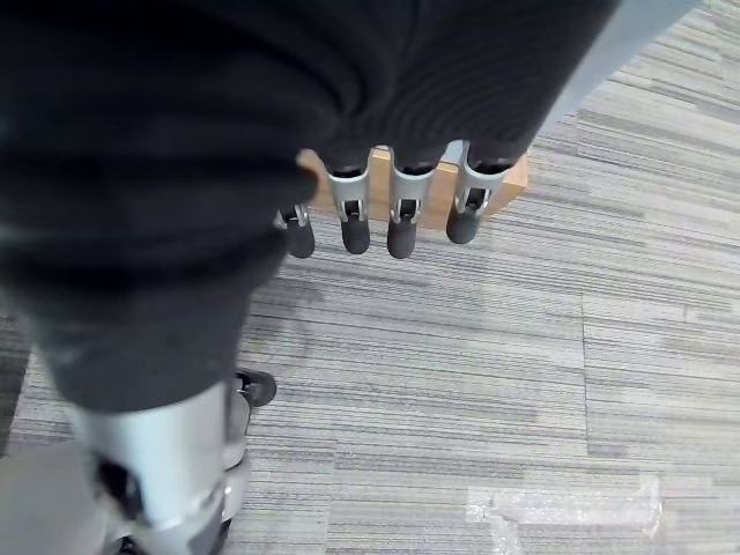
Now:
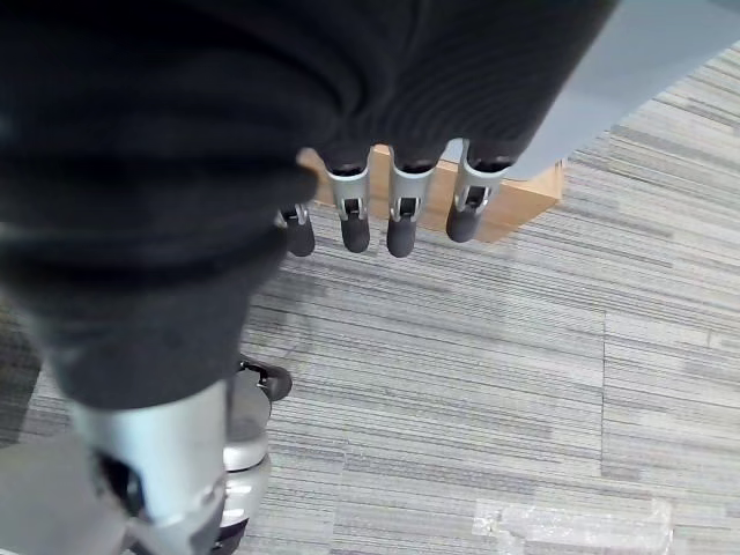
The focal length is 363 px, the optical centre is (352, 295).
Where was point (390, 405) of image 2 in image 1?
[376, 401]
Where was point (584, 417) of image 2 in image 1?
[568, 399]
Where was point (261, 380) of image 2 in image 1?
[244, 387]
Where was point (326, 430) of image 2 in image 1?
[315, 431]
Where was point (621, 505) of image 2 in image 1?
[609, 482]
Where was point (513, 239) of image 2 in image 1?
[488, 229]
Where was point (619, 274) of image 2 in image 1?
[593, 256]
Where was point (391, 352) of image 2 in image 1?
[374, 348]
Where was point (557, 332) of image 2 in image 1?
[537, 317]
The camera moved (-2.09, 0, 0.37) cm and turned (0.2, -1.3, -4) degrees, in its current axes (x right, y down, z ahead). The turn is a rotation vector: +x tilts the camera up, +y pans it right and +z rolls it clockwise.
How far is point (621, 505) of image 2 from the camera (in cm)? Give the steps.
In image 1: (609, 482)
Lens distortion: small
With the camera's turn undone = (609, 482) rotated by (-0.2, 1.3, 4) degrees = (608, 505)
Disparity in x = 608 - 621 = -13 px
Pixels from centre = 608 - 352 = 256 px
Depth = (focal length · move right - pixels from centre · move ahead) / disparity = (363 · (-2.09) - 256 · 0.37) / (-13) = (-758.67 - 94.72) / (-13) = -853.39 / (-13) = 65.6 cm
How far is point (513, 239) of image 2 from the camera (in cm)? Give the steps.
In image 1: (488, 229)
Lens distortion: small
With the camera's turn undone = (488, 229) rotated by (-0.2, 1.3, 4) degrees = (502, 240)
Disparity in x = 502 - 513 = -11 px
Pixels from centre = 502 - 352 = 150 px
Depth = (focal length · move right - pixels from centre · move ahead) / disparity = (363 · (-2.09) - 150 · 0.37) / (-11) = (-758.67 - 55.5) / (-11) = -814.17 / (-11) = 74.0 cm
